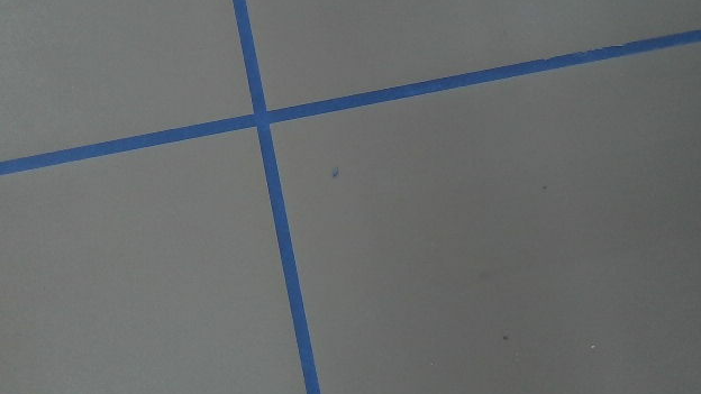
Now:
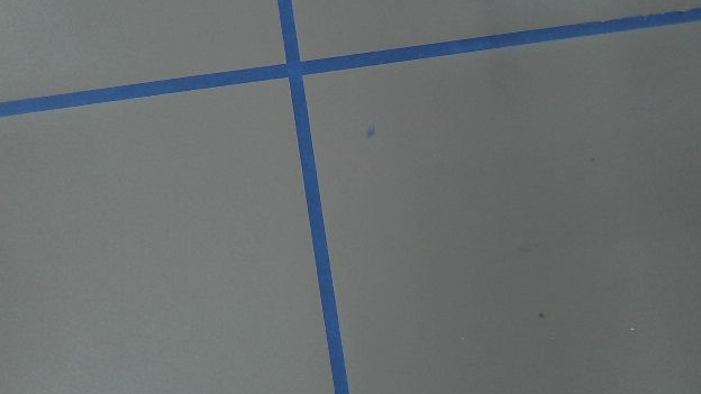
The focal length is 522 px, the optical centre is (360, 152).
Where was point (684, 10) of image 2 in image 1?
[621, 45]
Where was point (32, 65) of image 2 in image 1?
[17, 128]
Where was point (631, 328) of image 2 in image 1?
[593, 346]
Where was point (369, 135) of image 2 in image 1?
[333, 176]
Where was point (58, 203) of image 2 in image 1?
[45, 256]
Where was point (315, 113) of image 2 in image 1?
[282, 159]
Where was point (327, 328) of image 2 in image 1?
[303, 361]
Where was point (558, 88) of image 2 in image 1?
[508, 123]
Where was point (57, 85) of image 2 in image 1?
[41, 145]
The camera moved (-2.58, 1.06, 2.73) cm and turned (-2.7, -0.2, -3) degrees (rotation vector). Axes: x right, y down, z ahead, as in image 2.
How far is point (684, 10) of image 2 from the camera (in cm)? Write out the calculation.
In image 1: (621, 45)
Lens distortion: small
With the camera's turn undone = (621, 45) rotated by (2.7, 0.2, 3) degrees = (632, 33)
Disparity in x = 632 - 684 = -52 px
Pixels from centre = 632 - 360 = 272 px
Depth = (focal length · move right - pixels from centre · move ahead) / disparity = (522 · (-2.58) - 272 · 2.73) / (-52) = (-1346.76 - 742.56) / (-52) = -2089.32 / (-52) = 40.2 cm
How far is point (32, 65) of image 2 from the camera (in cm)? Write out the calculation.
In image 1: (17, 128)
Lens distortion: small
With the camera's turn undone = (17, 128) rotated by (2.7, 0.2, 3) degrees = (21, 85)
Disparity in y = 85 - 65 = 20 px
Pixels from centre = 85 - 152 = -67 px
Depth = (focal length · move down - pixels from centre · move ahead) / disparity = (522 · 1.06 - (-67) · 2.73) / 20 = (553.32 - (-182.91)) / 20 = 736.23 / 20 = 36.8 cm
